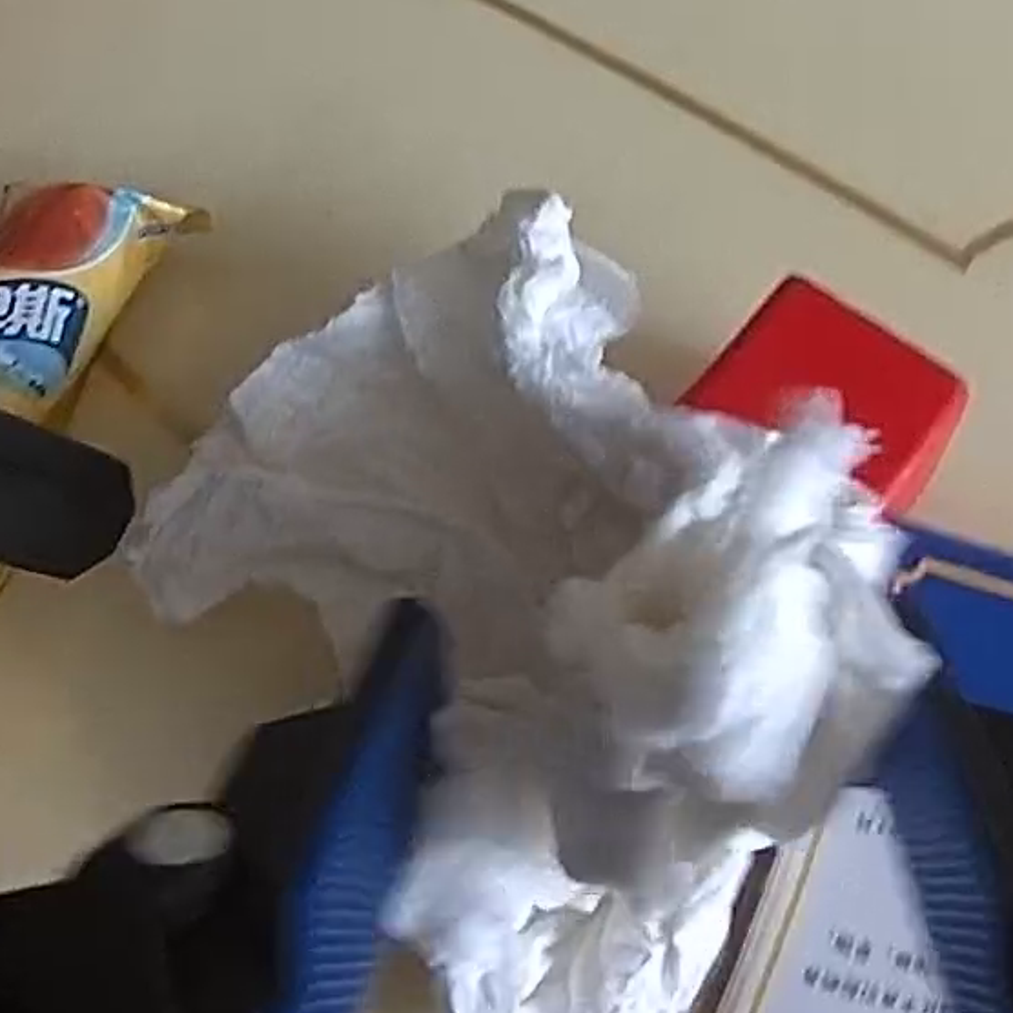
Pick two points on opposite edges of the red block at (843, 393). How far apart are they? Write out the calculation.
Physical size: about 2.9 cm
Opposite edges: (737, 337), (943, 446)
Size in pixels = sqrt((943 - 737)^2 + (446 - 337)^2) = 233 px
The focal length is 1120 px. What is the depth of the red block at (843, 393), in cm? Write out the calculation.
Depth = focal length * physical size / size in pixels = 1120 * 2.9 / 233 = 13.9 cm
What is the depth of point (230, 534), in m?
0.137
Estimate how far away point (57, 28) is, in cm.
21.5
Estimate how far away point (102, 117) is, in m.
0.201
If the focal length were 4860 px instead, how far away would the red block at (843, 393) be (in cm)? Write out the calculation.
Depth = focal length * physical size / size in pixels = 4860 * 2.9 / 233 = 60.5 cm
